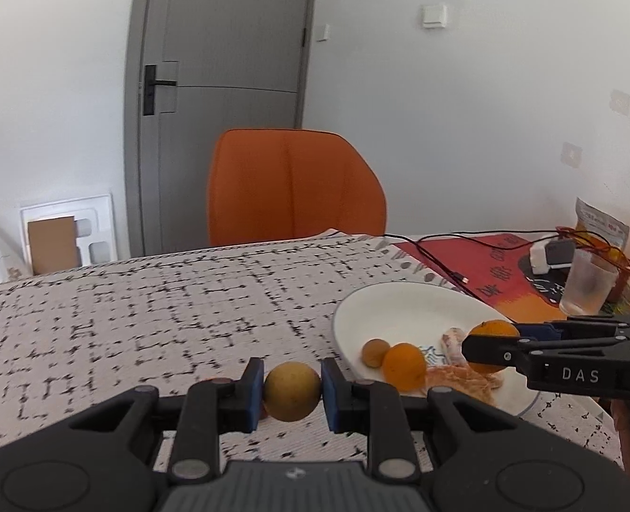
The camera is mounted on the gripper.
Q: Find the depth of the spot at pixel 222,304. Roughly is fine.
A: 37 centimetres.
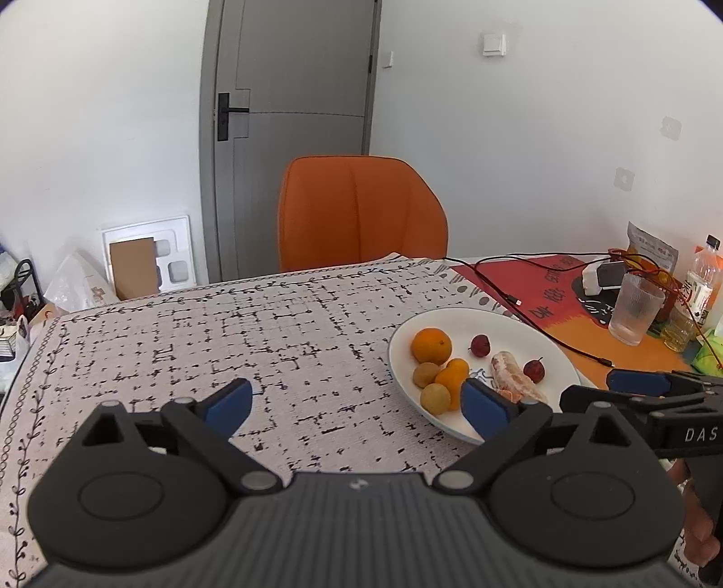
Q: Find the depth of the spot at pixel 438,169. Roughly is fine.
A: 127 centimetres.
